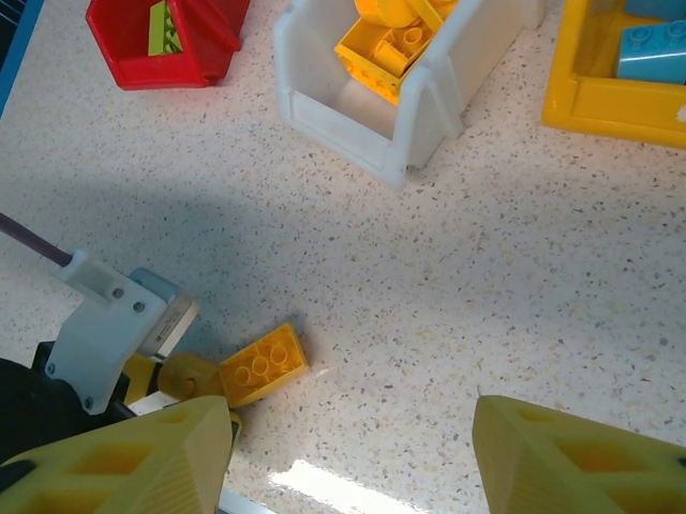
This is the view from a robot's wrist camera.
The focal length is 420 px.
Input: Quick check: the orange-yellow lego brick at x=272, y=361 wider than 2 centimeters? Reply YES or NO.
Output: YES
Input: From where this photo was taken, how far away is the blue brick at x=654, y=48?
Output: I'd say 21.6 centimeters.
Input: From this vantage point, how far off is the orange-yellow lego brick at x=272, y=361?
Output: Depth: 27.7 centimeters.
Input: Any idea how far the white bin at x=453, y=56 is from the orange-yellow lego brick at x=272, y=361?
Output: They're about 21.3 centimeters apart.
